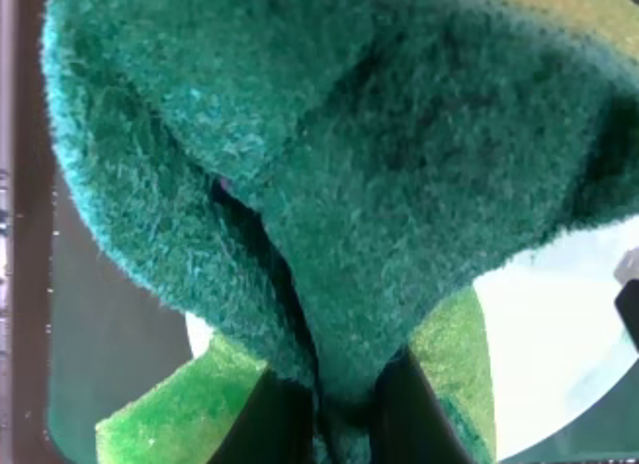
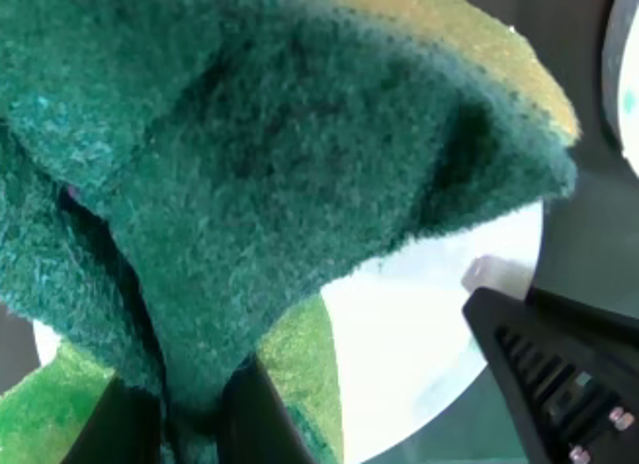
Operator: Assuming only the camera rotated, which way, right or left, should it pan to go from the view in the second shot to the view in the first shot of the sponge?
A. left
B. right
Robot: A
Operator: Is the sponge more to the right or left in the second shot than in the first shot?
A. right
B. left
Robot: B
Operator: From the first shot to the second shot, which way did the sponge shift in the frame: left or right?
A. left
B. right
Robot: A
